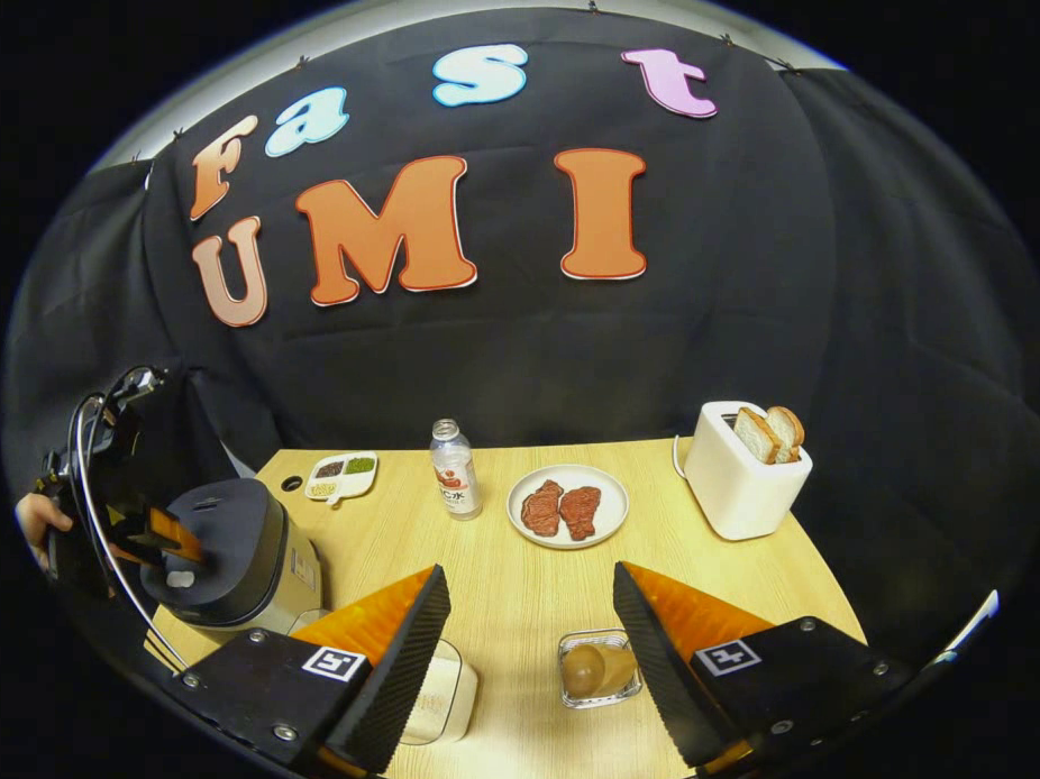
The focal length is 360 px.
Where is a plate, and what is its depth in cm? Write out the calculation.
Pixel: (574, 475)
Edge pixels: (507, 506), (628, 506)
Span in pixels = 628 - 507 = 121 px
True span ≈ 20.4 cm
Distance = focal length * true span / span in pixels = 360 * 20.4 / 121 = 60.7 cm
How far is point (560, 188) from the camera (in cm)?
52.8
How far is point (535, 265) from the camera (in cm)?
61.0
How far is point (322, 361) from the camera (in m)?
0.717
